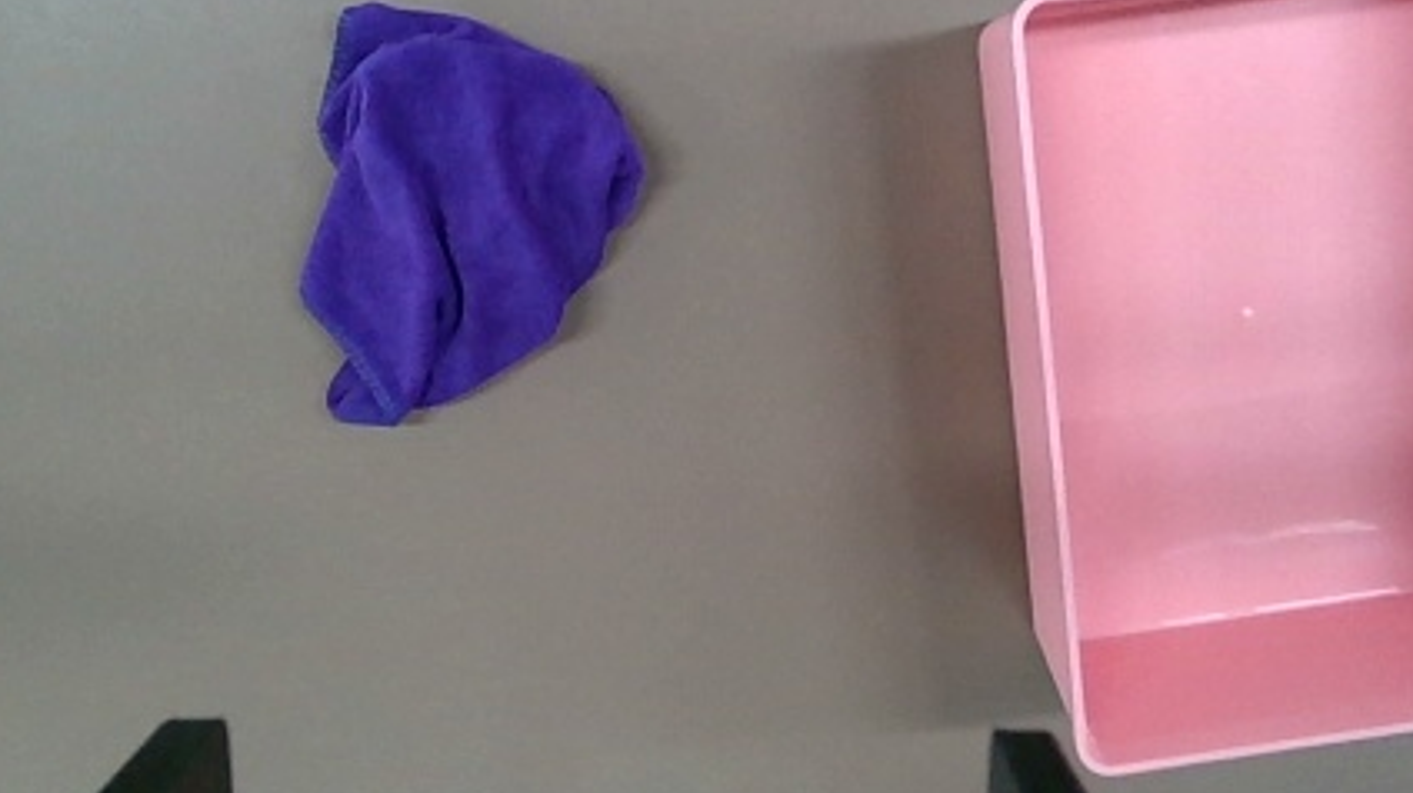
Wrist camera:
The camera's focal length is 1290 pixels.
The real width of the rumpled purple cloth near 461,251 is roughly 0.125m.
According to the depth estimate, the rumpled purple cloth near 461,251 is 0.561m from the camera.
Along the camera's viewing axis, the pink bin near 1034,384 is 0.545m out.
